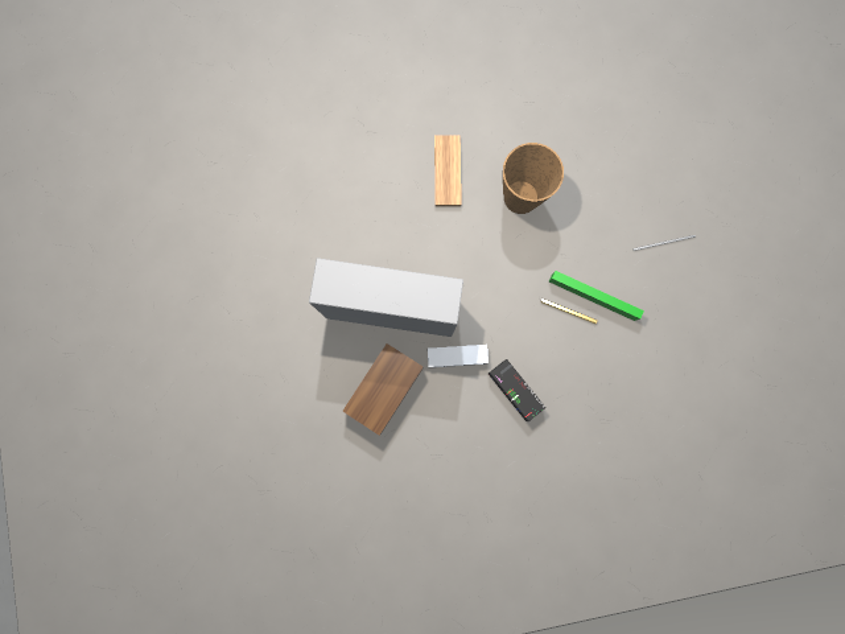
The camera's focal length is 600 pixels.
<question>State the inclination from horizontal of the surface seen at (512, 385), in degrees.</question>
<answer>1</answer>
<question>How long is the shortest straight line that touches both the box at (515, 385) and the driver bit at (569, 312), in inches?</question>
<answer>3</answer>
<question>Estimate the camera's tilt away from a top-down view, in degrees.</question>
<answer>8</answer>
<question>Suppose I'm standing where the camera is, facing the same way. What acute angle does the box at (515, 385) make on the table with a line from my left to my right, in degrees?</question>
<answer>52</answer>
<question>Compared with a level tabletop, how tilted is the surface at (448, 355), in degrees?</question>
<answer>0</answer>
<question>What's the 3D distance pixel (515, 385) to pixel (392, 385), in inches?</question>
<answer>5</answer>
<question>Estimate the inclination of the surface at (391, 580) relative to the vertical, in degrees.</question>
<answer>90</answer>
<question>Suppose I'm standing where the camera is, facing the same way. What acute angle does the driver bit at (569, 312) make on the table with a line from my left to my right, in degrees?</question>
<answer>22</answer>
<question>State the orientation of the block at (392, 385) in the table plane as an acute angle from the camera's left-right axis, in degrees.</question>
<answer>57</answer>
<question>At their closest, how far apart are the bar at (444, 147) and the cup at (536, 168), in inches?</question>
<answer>2</answer>
